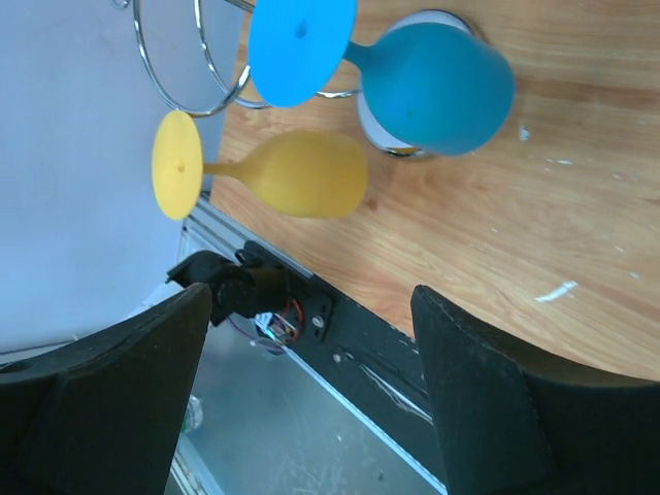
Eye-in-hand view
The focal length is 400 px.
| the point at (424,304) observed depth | 13.1 cm |
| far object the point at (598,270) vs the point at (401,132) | The point at (598,270) |
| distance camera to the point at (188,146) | 26.7 cm |
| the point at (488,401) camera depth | 8.0 cm |
